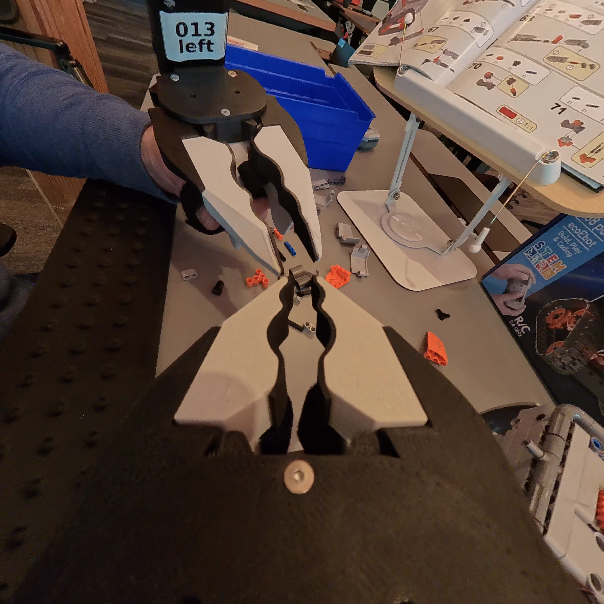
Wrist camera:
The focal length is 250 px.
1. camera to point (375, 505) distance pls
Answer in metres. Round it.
It's 0.05 metres away.
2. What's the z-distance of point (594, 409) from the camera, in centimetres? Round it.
It's roughly 26 centimetres from the lens.
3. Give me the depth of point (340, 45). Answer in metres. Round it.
Around 1.24 metres.
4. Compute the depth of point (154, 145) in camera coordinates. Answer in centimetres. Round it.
It's 23 centimetres away.
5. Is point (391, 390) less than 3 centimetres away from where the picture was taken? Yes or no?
No
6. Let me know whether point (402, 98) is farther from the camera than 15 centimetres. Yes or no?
Yes
